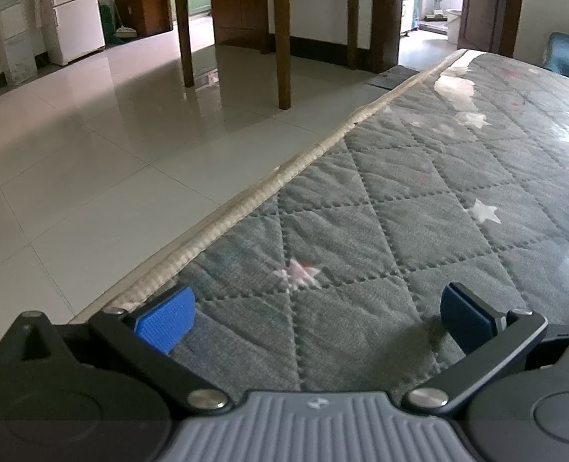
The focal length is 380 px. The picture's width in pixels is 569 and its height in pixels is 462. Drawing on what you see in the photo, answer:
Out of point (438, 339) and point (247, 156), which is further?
point (247, 156)

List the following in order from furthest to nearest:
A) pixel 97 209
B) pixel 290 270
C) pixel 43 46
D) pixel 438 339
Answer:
pixel 43 46, pixel 97 209, pixel 290 270, pixel 438 339

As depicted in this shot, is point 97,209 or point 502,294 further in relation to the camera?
point 97,209

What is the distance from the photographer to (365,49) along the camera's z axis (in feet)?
7.094

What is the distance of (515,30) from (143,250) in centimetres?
202.2

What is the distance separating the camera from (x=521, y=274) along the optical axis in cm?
16.2

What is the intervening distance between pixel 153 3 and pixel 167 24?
291 millimetres

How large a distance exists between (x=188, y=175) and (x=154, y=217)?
0.267m

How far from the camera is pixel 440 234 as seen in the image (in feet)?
0.614

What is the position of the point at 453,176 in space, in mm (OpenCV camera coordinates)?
(109, -34, 224)

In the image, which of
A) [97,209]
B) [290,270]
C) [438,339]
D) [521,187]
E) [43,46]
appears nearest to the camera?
[438,339]

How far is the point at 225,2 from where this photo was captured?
2.723 metres

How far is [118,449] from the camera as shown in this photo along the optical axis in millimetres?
49

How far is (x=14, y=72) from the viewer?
115.72 inches

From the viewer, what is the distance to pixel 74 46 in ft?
10.057

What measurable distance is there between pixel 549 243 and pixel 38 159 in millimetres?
2199

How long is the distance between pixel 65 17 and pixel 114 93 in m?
1.595

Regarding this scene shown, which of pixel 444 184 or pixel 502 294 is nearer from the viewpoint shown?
pixel 502 294

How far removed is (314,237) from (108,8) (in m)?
4.664

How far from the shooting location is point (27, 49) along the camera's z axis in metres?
2.952

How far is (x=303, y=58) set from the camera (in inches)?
98.31

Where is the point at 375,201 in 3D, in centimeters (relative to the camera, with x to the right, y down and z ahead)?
(5.1, -1.6, 21.0)

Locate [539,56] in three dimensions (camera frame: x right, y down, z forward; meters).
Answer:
(1.286, -0.872, 1.444)
